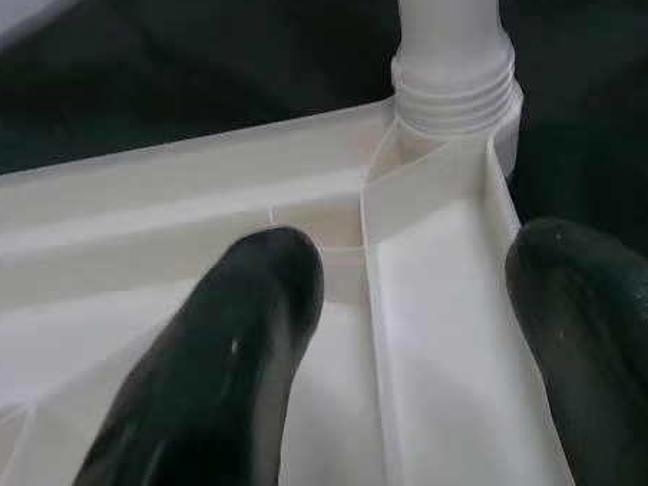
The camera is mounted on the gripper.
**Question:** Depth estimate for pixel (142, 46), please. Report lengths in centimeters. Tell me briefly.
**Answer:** Pixel (142, 46) sits 39.6 centimeters from the camera.

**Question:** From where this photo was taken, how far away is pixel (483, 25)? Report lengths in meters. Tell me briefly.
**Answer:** Seen from the camera, pixel (483, 25) lies at a depth of 0.205 meters.

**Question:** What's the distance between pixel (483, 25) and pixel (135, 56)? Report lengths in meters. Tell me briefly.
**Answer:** Pixel (483, 25) and pixel (135, 56) sit about 0.260 meters from each other.

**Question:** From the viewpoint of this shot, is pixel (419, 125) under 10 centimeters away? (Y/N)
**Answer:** N

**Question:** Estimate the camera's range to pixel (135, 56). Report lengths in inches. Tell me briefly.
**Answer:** Along the camera's viewing axis, pixel (135, 56) is 15.2 inches out.

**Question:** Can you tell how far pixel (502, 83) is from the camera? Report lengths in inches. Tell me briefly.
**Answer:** In this image, the depth of pixel (502, 83) is roughly 8.5 inches.

